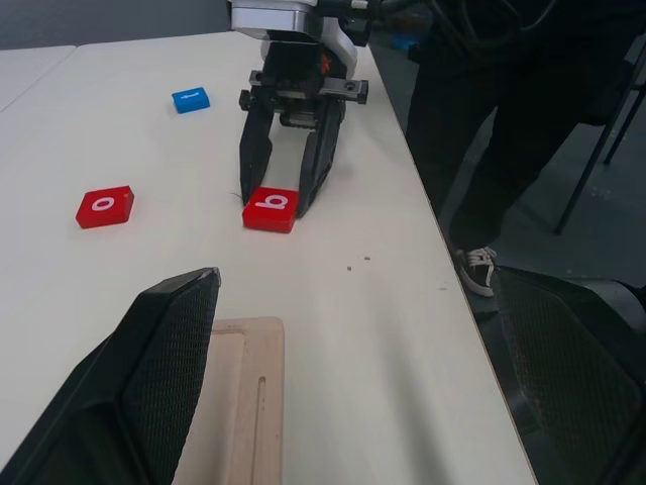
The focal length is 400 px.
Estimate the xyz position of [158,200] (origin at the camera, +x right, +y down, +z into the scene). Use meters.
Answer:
(-0.114, -0.030, 0.272)

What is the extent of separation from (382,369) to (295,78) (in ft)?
0.599

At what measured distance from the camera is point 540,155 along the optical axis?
2.669ft

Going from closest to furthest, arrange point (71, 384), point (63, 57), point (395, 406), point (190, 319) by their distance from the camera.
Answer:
point (71, 384)
point (190, 319)
point (395, 406)
point (63, 57)

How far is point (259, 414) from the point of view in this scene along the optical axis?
0.163 m

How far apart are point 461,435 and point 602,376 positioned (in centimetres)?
11.1

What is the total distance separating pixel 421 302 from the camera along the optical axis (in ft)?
0.684

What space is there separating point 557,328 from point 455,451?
4.10 inches

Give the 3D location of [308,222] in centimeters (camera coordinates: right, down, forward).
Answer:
(-1.0, -1.4, 25.3)

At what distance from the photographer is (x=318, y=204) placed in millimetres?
264

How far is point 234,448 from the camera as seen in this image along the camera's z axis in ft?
0.511

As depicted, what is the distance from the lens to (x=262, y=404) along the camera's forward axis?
0.166 metres

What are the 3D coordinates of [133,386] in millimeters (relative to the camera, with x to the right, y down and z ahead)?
(-29, 22, 61)

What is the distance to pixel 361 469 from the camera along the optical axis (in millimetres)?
150

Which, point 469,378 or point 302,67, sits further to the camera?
point 302,67

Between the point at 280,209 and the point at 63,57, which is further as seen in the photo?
the point at 63,57

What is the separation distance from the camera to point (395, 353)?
187 mm

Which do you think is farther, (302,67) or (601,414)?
(302,67)

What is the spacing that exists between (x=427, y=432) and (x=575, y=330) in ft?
0.358

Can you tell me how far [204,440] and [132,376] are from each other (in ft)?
0.378

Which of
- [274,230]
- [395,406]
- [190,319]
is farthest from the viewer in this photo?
[274,230]

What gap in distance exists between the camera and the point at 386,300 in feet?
0.688

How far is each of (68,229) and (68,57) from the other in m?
0.399
